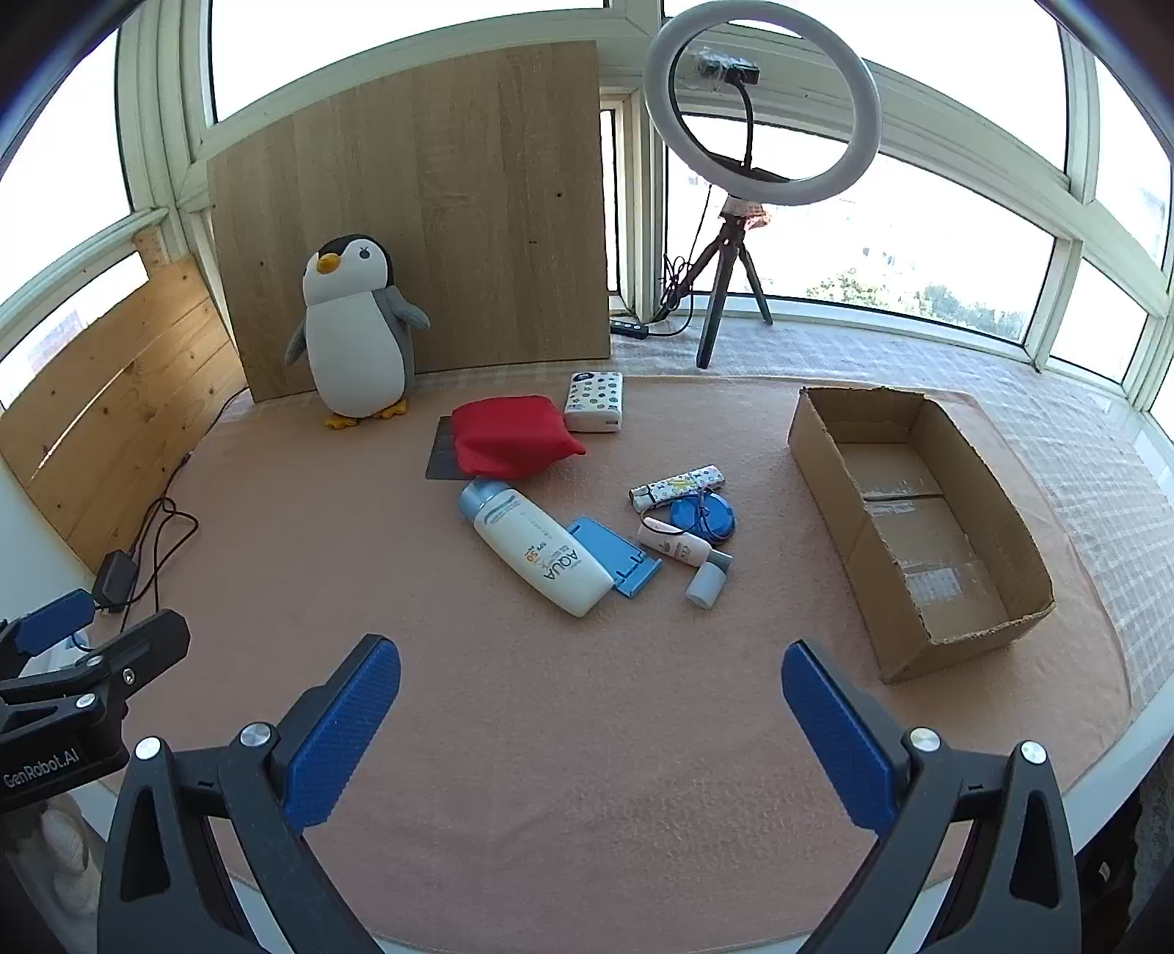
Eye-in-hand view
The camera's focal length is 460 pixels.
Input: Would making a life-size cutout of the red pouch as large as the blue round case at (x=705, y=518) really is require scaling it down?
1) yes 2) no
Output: 1
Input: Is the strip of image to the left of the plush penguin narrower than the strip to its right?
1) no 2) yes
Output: 2
